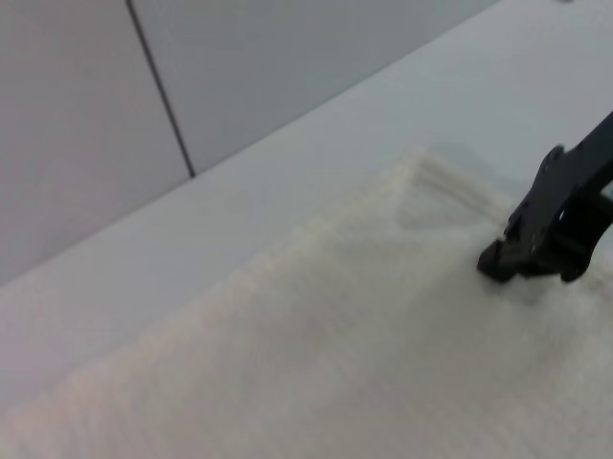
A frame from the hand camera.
(1) Determine whether the cloth at (317, 363) is located at a distance greater than 0.2 m from the camera. Reply YES or NO.
Solution: YES
(2) What depth does the camera see the spot at (222, 426) at?
Solution: Close to 0.319 m.
(3) how far the spot at (321, 362) from the cloth at (317, 363)
Solution: It comes to 0.002 m.
(4) Compute the depth of the spot at (321, 362) in camera coordinates.
Solution: It's about 0.338 m away.
(5) please estimate depth for the spot at (250, 81)
Solution: 0.450 m.
(6) Would you say the spot at (78, 85) lies more than 0.25 m from where the camera is? Reply YES or NO.
Solution: YES
(7) depth of the spot at (527, 285)
Solution: It's about 0.354 m away.
(8) Camera-to-spot at (510, 118) range?
Solution: Roughly 0.465 m from the viewpoint.
